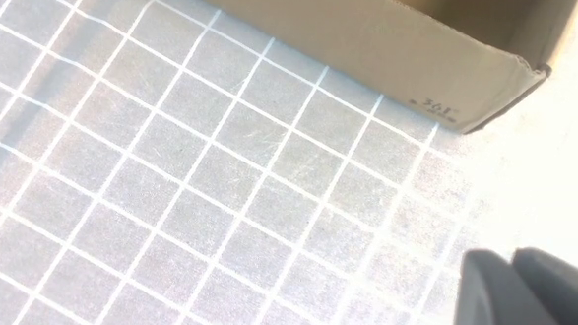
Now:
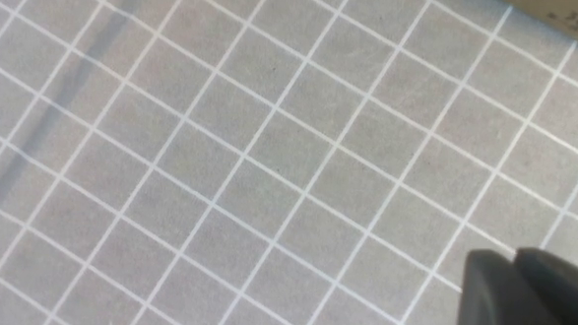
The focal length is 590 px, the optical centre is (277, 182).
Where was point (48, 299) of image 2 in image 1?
out of view
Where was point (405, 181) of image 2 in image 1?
[303, 247]
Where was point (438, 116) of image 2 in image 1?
[328, 187]
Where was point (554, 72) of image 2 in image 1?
[423, 146]
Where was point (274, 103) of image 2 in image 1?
[182, 181]
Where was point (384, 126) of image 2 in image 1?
[282, 198]
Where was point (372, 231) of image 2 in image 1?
[276, 294]
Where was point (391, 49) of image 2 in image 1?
[285, 130]
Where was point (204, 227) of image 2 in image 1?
[118, 300]
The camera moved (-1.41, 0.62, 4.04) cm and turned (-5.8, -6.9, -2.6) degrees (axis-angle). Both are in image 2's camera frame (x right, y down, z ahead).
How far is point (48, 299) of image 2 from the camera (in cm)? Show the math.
Same point in image 1: out of view, so can't triangulate
Depth: about 39.2 cm
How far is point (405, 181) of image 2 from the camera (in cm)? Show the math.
Same point in image 1: (303, 247)
Lens distortion: small
Corrected for the turn = (303, 247) rotated by (5.8, 6.9, 2.6) degrees = (373, 190)
Disparity in x = 373 - 405 = -32 px
Pixels from centre = 373 - 277 = 96 px
Depth = (focal length * move right - pixels from centre * move ahead) / disparity = (590 * (-1.41) - 96 * 4.04) / (-32) = (-831.9 - 387.84) / (-32) = -1219.74 / (-32) = 38.1 cm
